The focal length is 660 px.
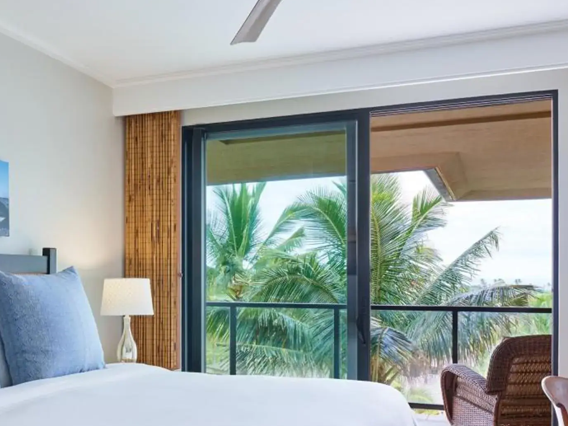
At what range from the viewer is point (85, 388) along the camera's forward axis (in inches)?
101

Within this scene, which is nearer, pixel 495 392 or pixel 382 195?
pixel 495 392

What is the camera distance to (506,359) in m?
4.41

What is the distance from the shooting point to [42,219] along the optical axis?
3829 millimetres

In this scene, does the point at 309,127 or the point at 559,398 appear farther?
the point at 309,127

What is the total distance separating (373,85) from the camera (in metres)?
4.11

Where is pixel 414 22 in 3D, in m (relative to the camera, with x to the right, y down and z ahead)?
(0.67, -0.98, 3.69)

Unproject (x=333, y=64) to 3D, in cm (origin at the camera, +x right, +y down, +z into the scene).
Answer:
(29, -89, 419)

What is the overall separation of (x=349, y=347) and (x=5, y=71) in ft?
8.70

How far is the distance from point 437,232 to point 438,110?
2296 mm

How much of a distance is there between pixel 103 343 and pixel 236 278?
1025 millimetres

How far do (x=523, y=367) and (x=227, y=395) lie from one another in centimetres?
260

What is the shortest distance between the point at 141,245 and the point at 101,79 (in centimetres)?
115

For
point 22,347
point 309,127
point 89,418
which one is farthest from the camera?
point 309,127

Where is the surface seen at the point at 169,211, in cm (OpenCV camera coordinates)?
(-80, 0, 460)

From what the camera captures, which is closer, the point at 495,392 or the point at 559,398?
the point at 559,398

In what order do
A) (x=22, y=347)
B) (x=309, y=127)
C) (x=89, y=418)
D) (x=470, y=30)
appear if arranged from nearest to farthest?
(x=89, y=418) < (x=22, y=347) < (x=470, y=30) < (x=309, y=127)

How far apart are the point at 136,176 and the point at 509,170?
3633 millimetres

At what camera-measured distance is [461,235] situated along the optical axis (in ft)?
21.0

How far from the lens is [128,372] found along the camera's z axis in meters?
3.05

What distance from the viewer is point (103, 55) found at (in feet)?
13.4

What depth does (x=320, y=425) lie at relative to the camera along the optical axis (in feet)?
6.79

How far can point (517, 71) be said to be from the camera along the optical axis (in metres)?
3.89
